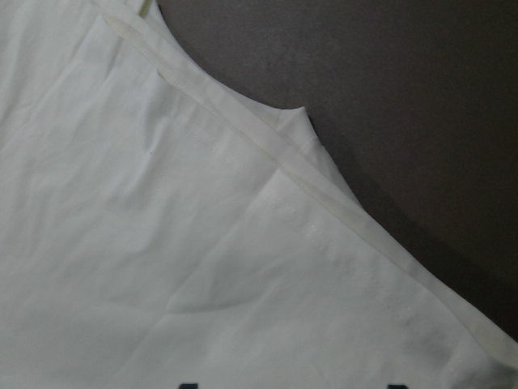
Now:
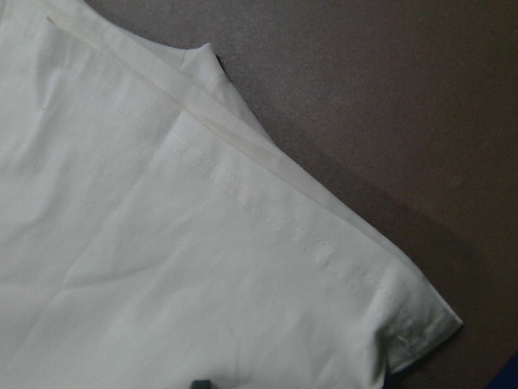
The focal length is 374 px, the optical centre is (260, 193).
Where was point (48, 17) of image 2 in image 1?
[155, 68]
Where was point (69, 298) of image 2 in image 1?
[171, 323]
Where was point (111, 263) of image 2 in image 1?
[209, 296]
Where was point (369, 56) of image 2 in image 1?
[455, 132]
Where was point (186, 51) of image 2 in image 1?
[281, 111]
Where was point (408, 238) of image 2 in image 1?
[485, 306]
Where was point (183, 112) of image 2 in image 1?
[277, 167]
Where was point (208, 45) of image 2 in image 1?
[303, 109]
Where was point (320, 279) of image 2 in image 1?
[400, 334]
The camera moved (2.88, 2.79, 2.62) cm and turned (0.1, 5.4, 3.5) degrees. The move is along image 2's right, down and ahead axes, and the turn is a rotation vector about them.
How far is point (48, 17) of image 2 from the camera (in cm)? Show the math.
Same point in image 1: (155, 68)
Lens distortion: small
With the camera's turn undone = (155, 68) rotated by (-0.1, -5.4, -3.5) degrees = (108, 73)
Disparity in x = 108 - 48 = 60 px
Pixels from centre = 108 - 260 = -152 px
Depth = (focal length * move right - pixels from centre * move ahead) / disparity = (374 * 2.88 - (-152) * 2.62) / 60 = (1077.12 - (-398.24)) / 60 = 1475.36 / 60 = 24.6 cm
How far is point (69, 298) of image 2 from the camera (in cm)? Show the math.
Same point in image 1: (171, 323)
Lens distortion: small
With the camera's turn undone = (171, 323) rotated by (-0.1, -5.4, -3.5) degrees = (141, 334)
Disparity in x = 141 - 69 = 72 px
Pixels from centre = 141 - 260 = -119 px
Depth = (focal length * move right - pixels from centre * move ahead) / disparity = (374 * 2.88 - (-119) * 2.62) / 72 = (1077.12 - (-311.78)) / 72 = 1388.9 / 72 = 19.3 cm
